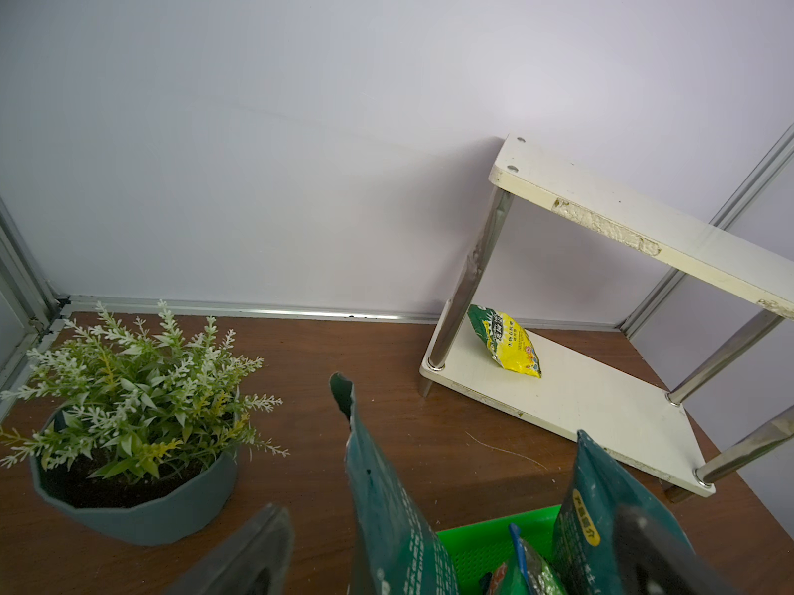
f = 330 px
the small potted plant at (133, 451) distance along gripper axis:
103 millimeters
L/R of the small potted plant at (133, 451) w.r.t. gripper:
left
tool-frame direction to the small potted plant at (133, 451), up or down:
down
